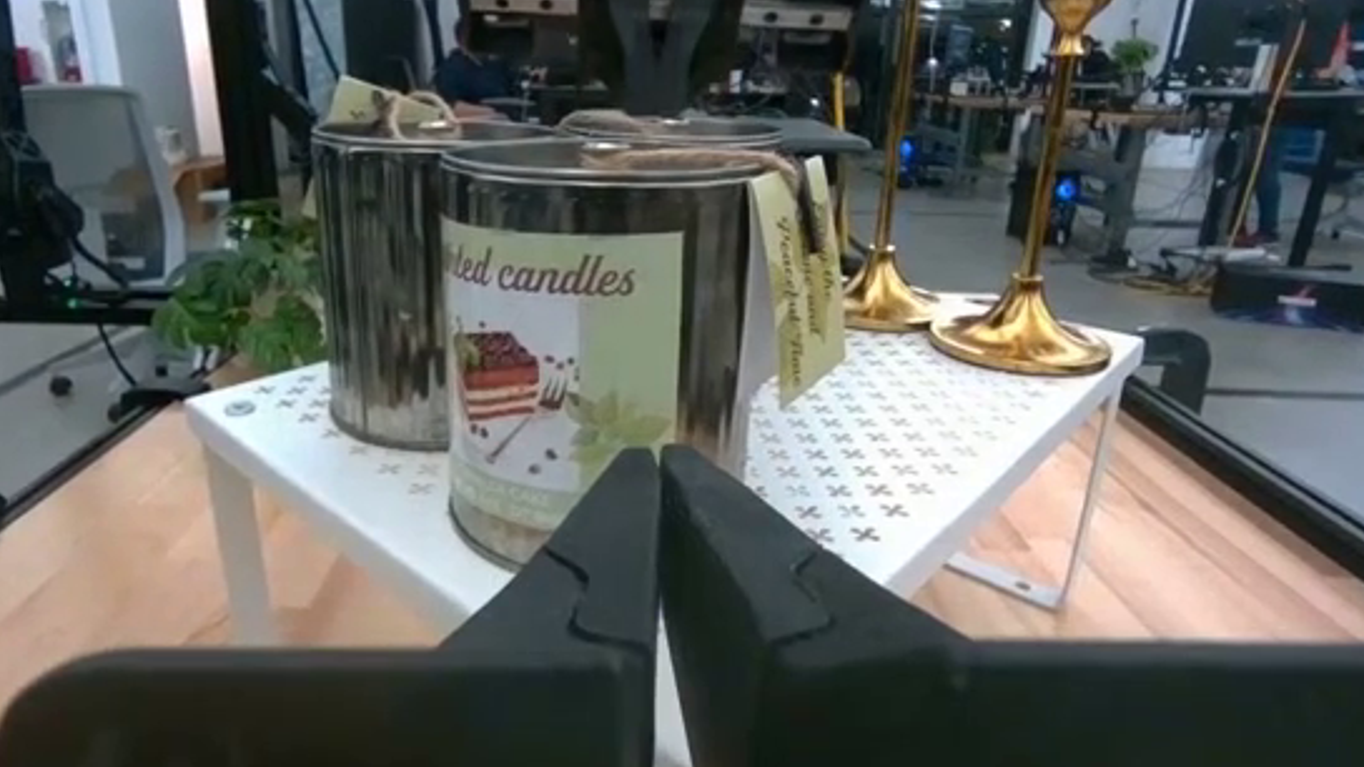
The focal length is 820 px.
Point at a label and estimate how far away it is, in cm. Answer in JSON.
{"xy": [565, 302], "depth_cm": 15.8}
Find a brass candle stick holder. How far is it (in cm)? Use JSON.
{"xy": [1016, 339], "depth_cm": 31.6}
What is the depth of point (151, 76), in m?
4.598
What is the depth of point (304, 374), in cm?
29.6
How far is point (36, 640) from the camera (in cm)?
36.2
